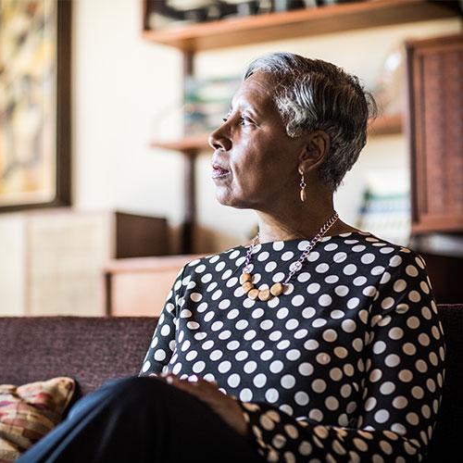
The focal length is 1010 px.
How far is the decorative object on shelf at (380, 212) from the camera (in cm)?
345.9
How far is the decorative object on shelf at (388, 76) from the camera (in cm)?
344.7
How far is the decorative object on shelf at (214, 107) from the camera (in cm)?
378.1
